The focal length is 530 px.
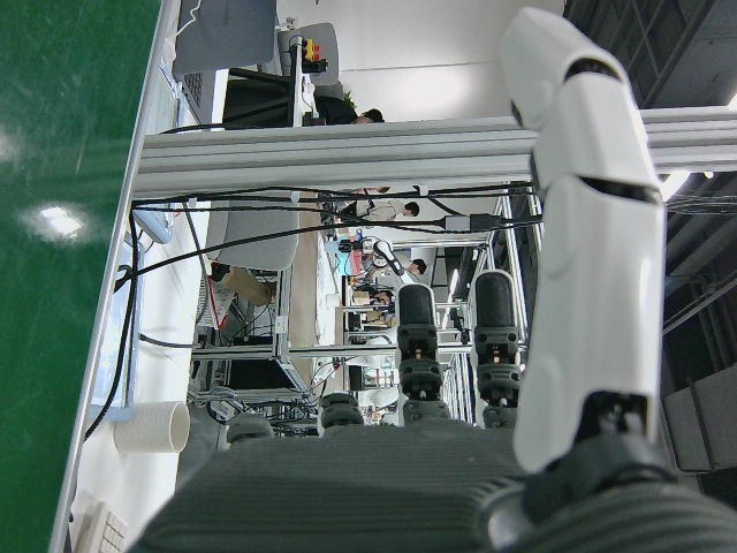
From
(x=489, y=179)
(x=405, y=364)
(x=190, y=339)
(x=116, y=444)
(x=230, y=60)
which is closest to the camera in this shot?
(x=405, y=364)

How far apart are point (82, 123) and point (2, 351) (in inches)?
5.55

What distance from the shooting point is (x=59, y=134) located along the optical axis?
28.1 cm

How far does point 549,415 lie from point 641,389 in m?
0.013

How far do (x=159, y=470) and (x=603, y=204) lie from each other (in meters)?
1.108

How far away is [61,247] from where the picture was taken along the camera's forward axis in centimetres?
28.1

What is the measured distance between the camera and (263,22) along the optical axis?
3.798ft

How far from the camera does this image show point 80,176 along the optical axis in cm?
30.1

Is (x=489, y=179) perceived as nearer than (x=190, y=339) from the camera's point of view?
Yes

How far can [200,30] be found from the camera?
115.8 centimetres

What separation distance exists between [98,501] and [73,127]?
69.1cm

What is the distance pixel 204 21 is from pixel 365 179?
2.863 feet

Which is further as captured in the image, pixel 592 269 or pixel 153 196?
pixel 153 196

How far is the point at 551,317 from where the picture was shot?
0.080m

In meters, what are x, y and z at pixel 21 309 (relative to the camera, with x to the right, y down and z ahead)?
(-0.162, 0.013, 0.246)

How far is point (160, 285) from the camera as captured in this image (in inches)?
41.30

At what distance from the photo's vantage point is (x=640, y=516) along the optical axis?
0.204ft

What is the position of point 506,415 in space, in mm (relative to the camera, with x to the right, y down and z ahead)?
(52, 51, 203)

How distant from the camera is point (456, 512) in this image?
7.0 cm

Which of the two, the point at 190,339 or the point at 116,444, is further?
the point at 190,339

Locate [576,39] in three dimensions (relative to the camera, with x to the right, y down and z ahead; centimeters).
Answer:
(3.6, -4.2, 9.4)

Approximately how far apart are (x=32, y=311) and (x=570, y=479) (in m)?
0.263

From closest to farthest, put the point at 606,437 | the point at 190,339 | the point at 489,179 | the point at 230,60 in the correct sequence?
the point at 606,437 < the point at 489,179 < the point at 230,60 < the point at 190,339
